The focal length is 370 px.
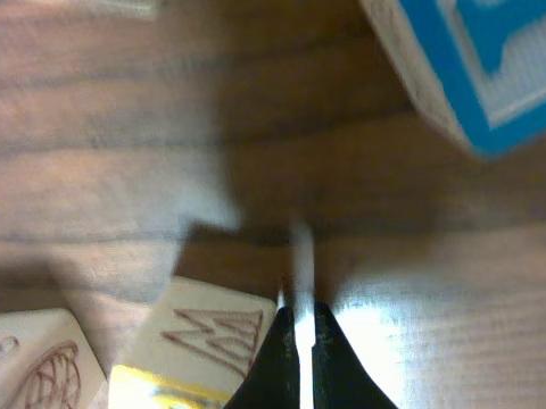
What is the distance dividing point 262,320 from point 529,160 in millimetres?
73

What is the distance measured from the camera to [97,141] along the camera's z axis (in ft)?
0.29

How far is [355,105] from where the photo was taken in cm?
7.8

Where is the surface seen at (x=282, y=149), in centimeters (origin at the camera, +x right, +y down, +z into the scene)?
(0.2, -1.2, 8.3)

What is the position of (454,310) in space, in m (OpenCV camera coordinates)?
(0.048, 0.028, 0.094)

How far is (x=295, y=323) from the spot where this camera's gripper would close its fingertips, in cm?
0.7

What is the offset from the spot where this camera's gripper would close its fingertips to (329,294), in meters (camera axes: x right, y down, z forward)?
(0.010, -0.011, 0.002)

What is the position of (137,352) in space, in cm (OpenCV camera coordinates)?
(-3.2, 3.5, 8.8)

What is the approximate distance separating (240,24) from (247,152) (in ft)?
0.09

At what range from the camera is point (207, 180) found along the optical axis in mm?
89

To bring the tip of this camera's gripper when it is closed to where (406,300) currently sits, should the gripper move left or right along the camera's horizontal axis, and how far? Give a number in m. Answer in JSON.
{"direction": "right", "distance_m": 0.030}

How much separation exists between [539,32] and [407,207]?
0.05 metres

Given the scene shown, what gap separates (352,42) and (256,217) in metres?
0.04

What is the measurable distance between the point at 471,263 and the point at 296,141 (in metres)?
0.05

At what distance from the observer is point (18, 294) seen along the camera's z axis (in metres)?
0.11

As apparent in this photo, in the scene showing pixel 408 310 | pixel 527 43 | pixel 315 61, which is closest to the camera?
pixel 527 43

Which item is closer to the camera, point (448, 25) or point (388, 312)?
point (448, 25)

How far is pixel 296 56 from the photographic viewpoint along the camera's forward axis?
75 mm

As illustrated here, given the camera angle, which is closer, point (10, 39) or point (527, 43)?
point (527, 43)

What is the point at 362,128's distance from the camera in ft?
0.26

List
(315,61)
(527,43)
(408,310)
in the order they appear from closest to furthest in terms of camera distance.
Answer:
(527,43)
(315,61)
(408,310)

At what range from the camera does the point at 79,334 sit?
0.366 ft

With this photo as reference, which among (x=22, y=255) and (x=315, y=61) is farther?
(x=22, y=255)

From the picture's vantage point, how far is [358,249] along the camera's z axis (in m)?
0.09

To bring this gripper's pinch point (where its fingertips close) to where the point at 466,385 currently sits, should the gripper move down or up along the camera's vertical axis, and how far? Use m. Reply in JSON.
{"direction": "down", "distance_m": 0.018}

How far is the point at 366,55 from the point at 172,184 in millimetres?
53

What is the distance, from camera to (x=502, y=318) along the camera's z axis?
0.09 metres
